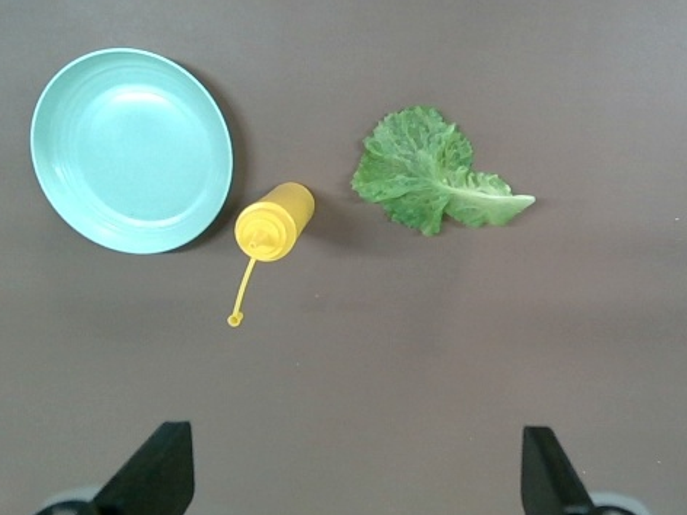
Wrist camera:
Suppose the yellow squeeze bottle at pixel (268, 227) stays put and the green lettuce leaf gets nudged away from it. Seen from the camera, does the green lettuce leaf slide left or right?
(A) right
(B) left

(A)

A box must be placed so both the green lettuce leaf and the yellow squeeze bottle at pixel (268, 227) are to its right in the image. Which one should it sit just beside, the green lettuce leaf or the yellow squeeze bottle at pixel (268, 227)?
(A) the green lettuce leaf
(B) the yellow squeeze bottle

(B)

